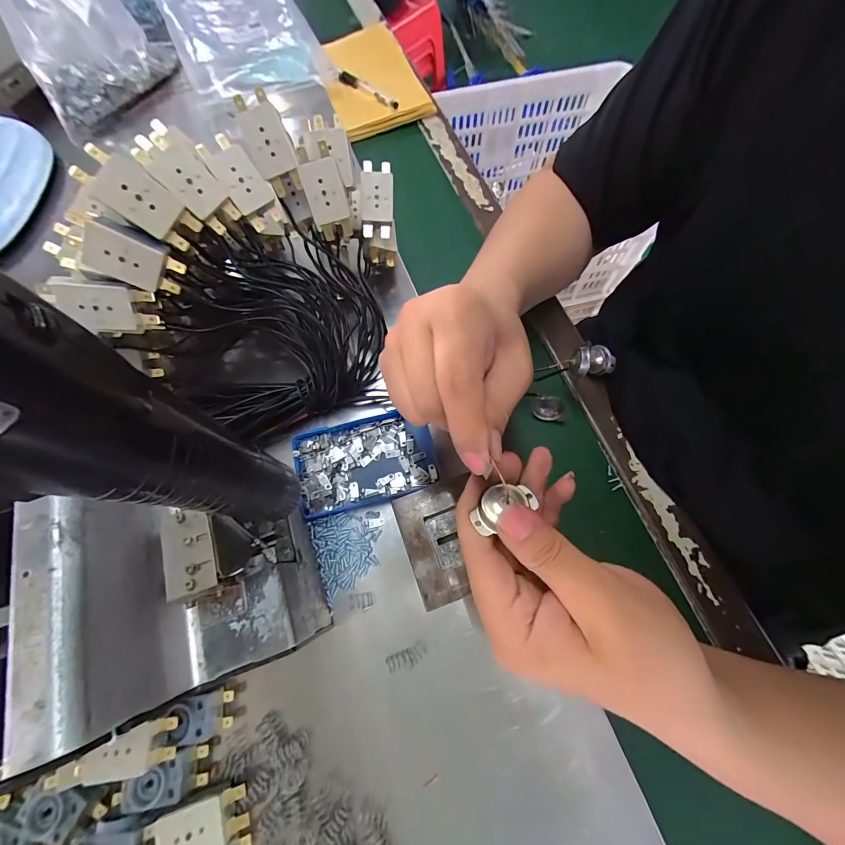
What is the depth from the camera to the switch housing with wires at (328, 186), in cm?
25.7
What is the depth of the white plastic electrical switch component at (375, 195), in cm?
29.9
